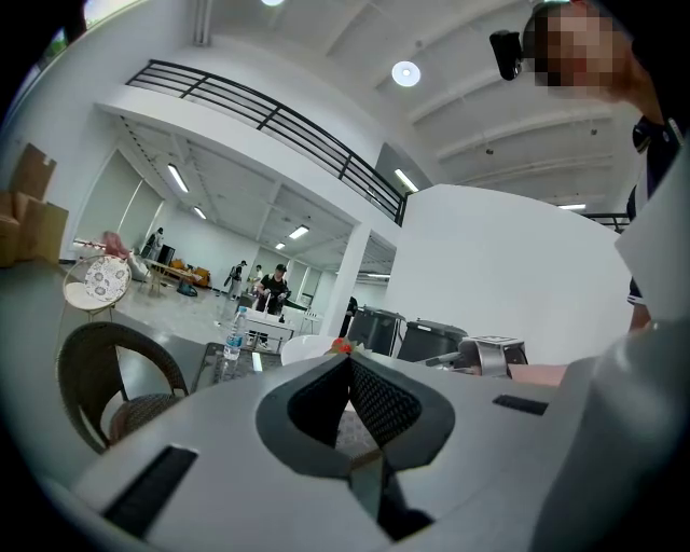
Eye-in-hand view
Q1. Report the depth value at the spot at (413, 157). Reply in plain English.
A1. In camera coordinates, the spot at (413, 157) has a depth of 3305 millimetres.

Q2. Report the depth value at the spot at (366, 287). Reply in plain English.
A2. In camera coordinates, the spot at (366, 287) has a depth of 6057 millimetres.

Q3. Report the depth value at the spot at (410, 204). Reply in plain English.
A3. In camera coordinates, the spot at (410, 204) has a depth of 3080 millimetres.

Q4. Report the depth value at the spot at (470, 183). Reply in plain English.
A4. In camera coordinates, the spot at (470, 183) has a depth of 3750 millimetres.

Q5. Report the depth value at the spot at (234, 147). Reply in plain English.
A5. In camera coordinates, the spot at (234, 147) has a depth of 1407 millimetres.

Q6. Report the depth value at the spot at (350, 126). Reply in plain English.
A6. In camera coordinates, the spot at (350, 126) has a depth of 2587 millimetres.

